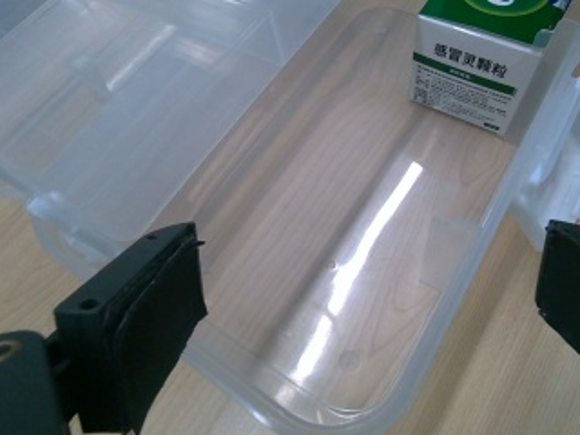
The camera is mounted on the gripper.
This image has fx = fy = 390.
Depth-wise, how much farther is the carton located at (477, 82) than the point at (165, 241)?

15.5 centimeters.

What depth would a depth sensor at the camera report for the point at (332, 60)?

33.1 centimeters.

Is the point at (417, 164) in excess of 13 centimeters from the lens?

Yes.

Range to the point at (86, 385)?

6.5 centimeters.

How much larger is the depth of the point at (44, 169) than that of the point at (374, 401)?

11.8 centimeters.

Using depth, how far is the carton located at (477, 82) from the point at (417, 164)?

6.5 centimeters.

